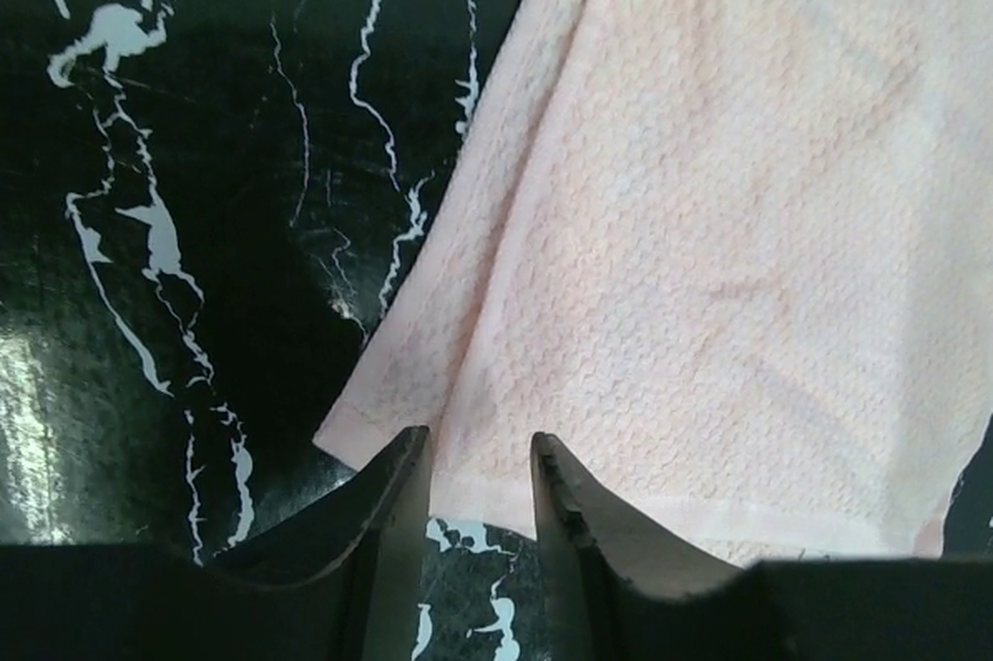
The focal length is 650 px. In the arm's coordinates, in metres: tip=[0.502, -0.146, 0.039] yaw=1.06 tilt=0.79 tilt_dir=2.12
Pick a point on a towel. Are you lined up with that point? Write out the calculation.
Towel: at (716, 259)
Where the gripper would land if it went straight down: (441, 422)
Error right in the picture ≈ 0.090 m
Error up in the picture ≈ 0.042 m
Picture right, in the arm's axes = (cos(yaw), sin(yaw)) = (cos(1.06), sin(1.06)) = (0.489, 0.872)
Picture up, in the arm's axes = (-sin(yaw), cos(yaw)) = (-0.872, 0.489)
Move = error right × picture right + error up × picture up = 0.090 × (0.489, 0.872) + 0.042 × (-0.872, 0.489) = (0.007, 0.099) m
Goal = tip + move = (0.502, -0.146) + (0.007, 0.099) = (0.509, -0.047) m
Distance to move = √(0.007² + 0.099²) = 0.099 m
Lined up (within 0.02 m)? 0.099 ≥ 0.02, so no
